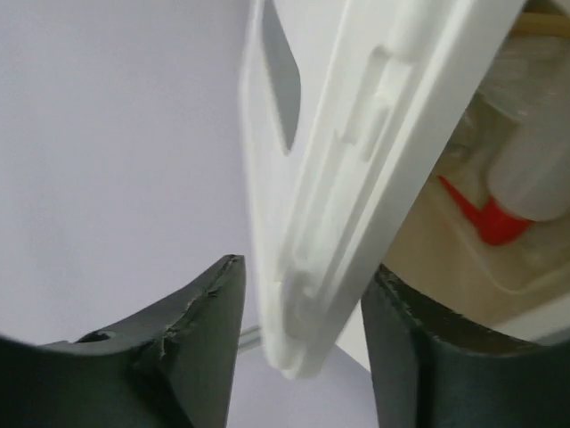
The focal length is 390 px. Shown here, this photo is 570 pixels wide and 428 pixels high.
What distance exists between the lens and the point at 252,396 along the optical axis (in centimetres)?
60.3

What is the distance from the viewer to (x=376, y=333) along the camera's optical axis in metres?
0.11

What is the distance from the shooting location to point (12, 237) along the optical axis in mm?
444

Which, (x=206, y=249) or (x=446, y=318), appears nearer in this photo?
(x=446, y=318)

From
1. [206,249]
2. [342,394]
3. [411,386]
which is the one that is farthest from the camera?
[342,394]

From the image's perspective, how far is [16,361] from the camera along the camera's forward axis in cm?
3.8

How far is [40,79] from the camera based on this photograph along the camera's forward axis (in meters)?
0.41

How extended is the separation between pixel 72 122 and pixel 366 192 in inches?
16.64

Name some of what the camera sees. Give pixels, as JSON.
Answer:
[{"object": "translucent plastic squeeze bottle", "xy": [565, 151]}]

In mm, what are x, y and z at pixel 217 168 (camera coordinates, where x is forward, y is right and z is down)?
(490, -85, -58)

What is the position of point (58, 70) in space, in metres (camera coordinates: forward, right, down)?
(0.412, -0.240, -0.151)

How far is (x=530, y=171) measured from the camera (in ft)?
0.85

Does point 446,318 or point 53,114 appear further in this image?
point 53,114

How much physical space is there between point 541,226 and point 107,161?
448mm

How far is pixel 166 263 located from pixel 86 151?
0.17 meters

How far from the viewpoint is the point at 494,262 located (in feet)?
1.00

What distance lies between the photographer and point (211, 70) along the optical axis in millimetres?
457

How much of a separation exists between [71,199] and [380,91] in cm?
44.6
